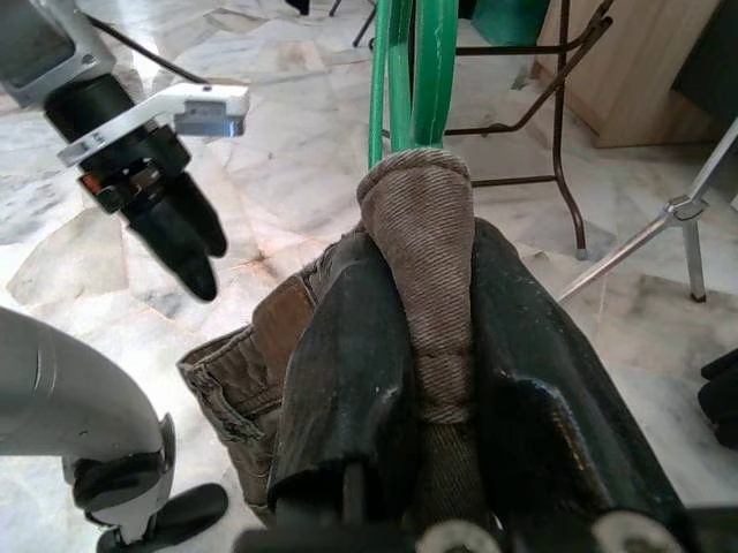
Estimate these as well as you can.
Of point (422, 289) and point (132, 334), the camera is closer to point (422, 289).
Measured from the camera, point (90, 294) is 99.8 cm away.
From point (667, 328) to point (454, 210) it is 116.0 cm.
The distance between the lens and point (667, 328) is 102.8 cm.
